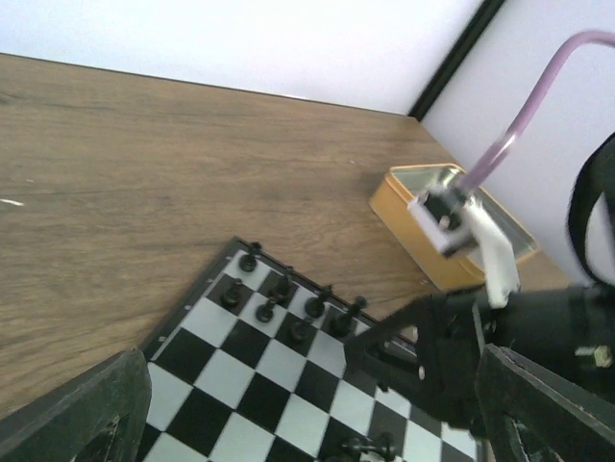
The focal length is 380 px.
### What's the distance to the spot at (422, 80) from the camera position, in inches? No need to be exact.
33 inches.

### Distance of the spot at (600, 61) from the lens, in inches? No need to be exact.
24 inches.

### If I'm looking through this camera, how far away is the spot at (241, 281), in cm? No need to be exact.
29 centimetres.

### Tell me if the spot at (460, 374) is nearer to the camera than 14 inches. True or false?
True.

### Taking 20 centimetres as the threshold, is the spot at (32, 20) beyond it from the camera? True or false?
True.

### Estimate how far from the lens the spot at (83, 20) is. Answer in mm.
461 millimetres.

